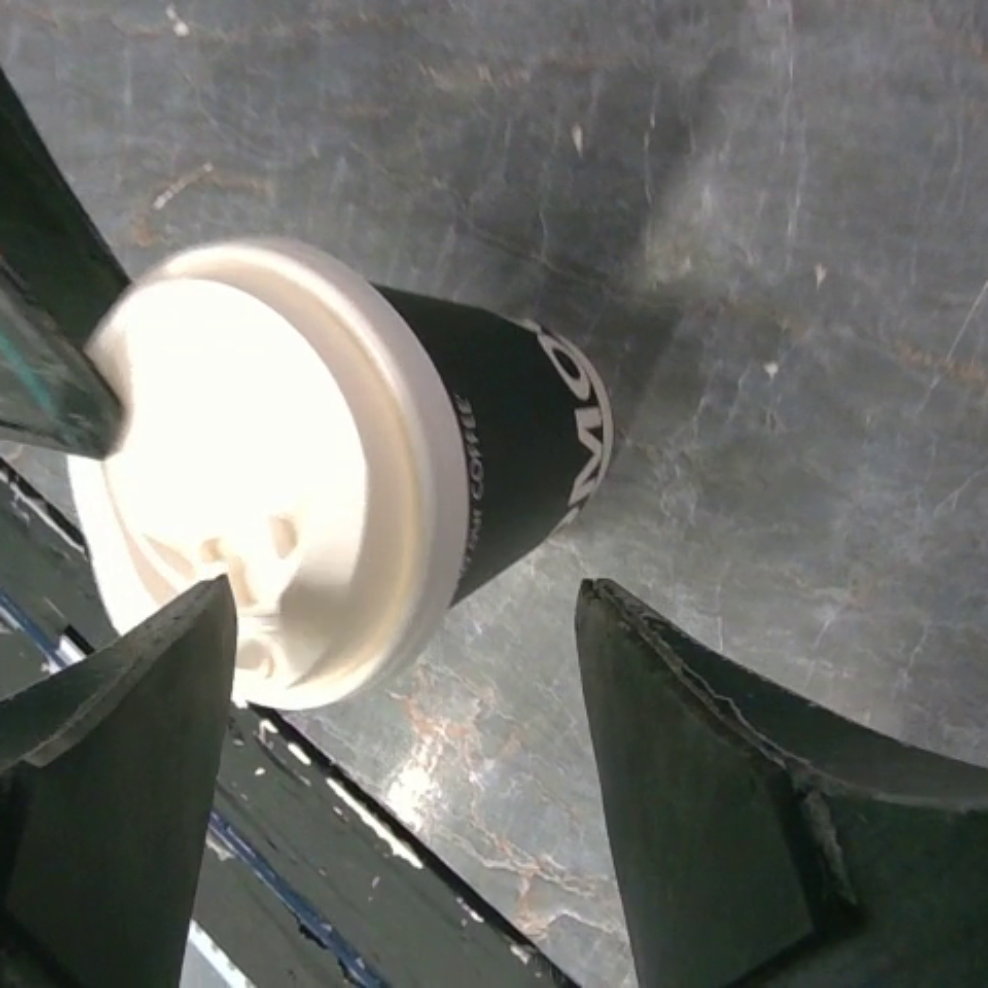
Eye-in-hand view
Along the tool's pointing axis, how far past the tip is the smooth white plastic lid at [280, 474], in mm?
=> Approx. 17 mm.
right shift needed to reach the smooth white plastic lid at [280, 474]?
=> no
